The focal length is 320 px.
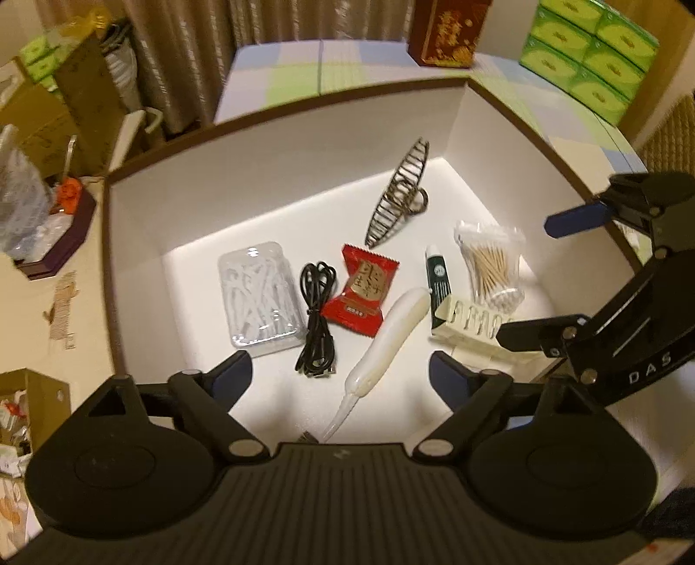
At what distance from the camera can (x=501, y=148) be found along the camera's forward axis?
0.280 metres

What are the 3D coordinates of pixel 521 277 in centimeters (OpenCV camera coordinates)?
(18.6, 0.0, 29.9)

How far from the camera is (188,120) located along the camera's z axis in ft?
4.706

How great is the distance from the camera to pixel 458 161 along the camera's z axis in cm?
35.1

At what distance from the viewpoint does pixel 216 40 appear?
103.7cm

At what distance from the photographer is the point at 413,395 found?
0.247 metres

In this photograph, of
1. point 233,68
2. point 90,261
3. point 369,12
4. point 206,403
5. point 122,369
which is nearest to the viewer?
point 206,403

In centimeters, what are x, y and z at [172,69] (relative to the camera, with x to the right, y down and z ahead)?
(-80.2, -98.1, 114.3)

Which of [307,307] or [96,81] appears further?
[96,81]

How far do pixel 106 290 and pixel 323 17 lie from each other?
153.4 cm

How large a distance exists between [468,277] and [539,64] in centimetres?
61.5

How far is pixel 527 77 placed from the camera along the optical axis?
524 mm

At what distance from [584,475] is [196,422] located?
0.088m

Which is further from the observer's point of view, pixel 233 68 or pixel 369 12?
pixel 369 12

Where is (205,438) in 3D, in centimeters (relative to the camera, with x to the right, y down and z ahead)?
(-3.2, 3.8, 6.5)

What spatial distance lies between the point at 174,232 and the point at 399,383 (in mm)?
247

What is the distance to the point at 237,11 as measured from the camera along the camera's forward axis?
3.161ft

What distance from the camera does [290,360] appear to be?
10.17 inches

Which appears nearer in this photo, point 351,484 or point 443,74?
point 351,484

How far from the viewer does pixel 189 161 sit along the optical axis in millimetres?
225

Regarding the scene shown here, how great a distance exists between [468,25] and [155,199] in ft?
1.817

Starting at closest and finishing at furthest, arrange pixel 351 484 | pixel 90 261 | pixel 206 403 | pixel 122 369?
pixel 351 484 < pixel 206 403 < pixel 122 369 < pixel 90 261

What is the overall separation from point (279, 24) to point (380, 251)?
54.63 inches
